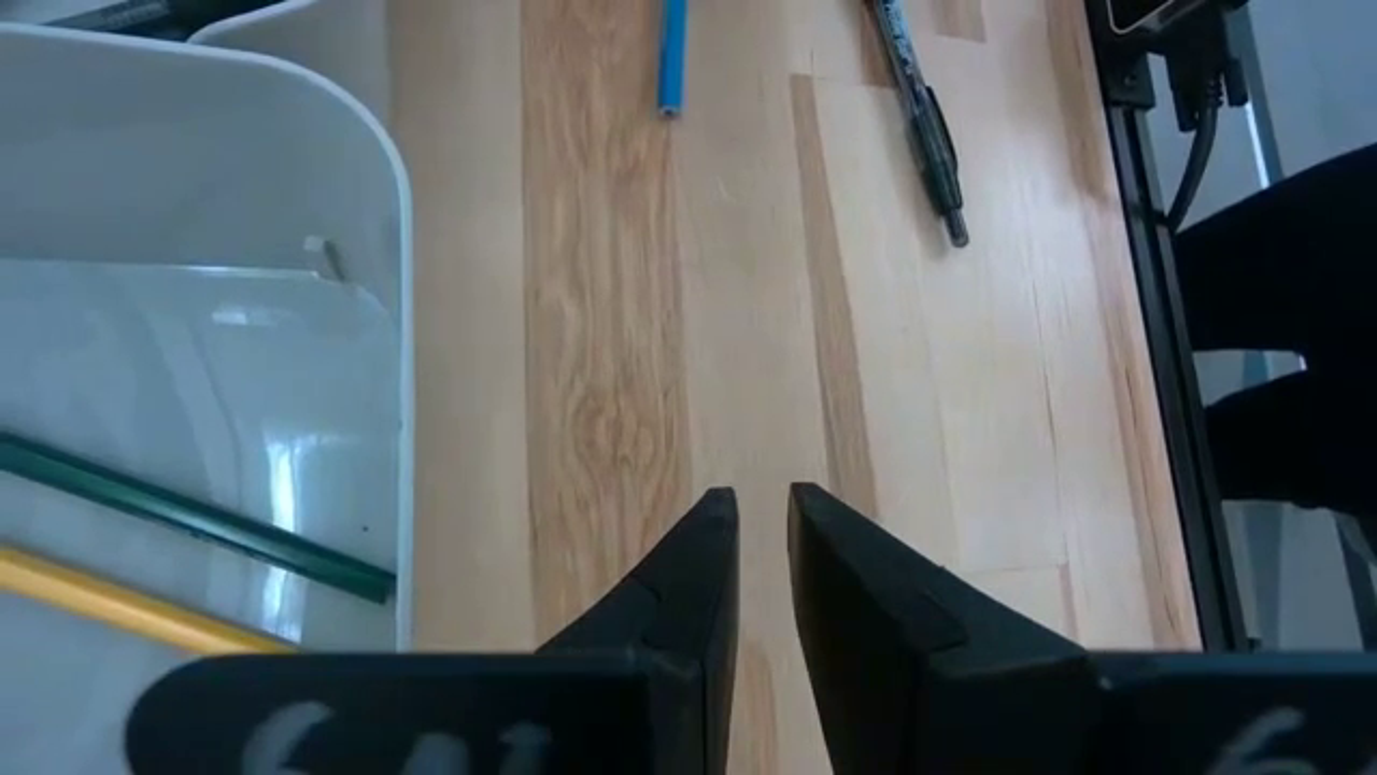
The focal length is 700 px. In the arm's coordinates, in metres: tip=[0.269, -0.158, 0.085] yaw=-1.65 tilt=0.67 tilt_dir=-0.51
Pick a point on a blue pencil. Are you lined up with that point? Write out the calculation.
Blue pencil: pixel (668, 78)
Going straight down, the gripper lands at: (627, 541)
Error right in the image: about 0.007 m
Error up in the image: about 0.146 m
Image right, in the arm's axes = (cos(yaw), sin(yaw)) = (cos(-1.65), sin(-1.65)) = (-0.079, -0.997)
Image up, in the arm's axes = (-sin(yaw), cos(yaw)) = (0.997, -0.079)
Move = error right * image right + error up * image up = 0.007 * (-0.079, -0.997) + 0.146 * (0.997, -0.079) = (0.145, -0.019) m
Goal = tip + move = (0.269, -0.158) + (0.145, -0.019) = (0.414, -0.177) m
Length of the move = sqrt(0.145^2 + (-0.019)^2) = 0.146 m
Lined up (within 0.02 m)? 0.146 >= 0.02, so no
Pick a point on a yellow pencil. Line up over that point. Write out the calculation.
Yellow pencil: pixel (65, 588)
Going straight down, the gripper lands at: (627, 541)
Error right in the image: about -0.123 m
Error up in the image: about -0.012 m
Image right, in the arm's axes = (cos(yaw), sin(yaw)) = (cos(-1.65), sin(-1.65)) = (-0.079, -0.997)
Image up, in the arm's axes = (-sin(yaw), cos(yaw)) = (0.997, -0.079)
Move = error right * image right + error up * image up = -0.123 * (-0.079, -0.997) + (-0.012) * (0.997, -0.079) = (-0.002, 0.124) m
Goal = tip + move = (0.269, -0.158) + (-0.002, 0.124) = (0.267, -0.034) m
Length of the move = sqrt((-0.002)^2 + 0.124^2) = 0.124 m
Lined up already (within 0.02 m)? 0.124 >= 0.02, so no
